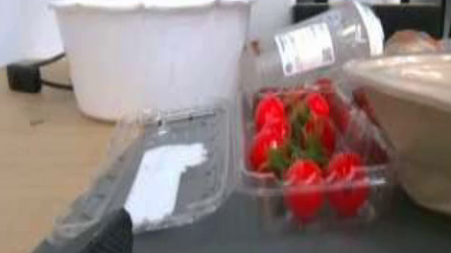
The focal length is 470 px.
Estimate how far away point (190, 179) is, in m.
0.314
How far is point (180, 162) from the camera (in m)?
0.347
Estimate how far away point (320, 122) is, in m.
0.335
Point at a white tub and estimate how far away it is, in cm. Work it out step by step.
Pixel: (159, 53)
Opposite edges: (69, 60), (240, 48)
Apparent span = sqrt((240 - 69)^2 + (60 - 48)^2) = 171 px
True span: about 17.0 cm
Distance = focal length * true span / apparent span = 470 * 17.0 / 171 = 46.7 cm
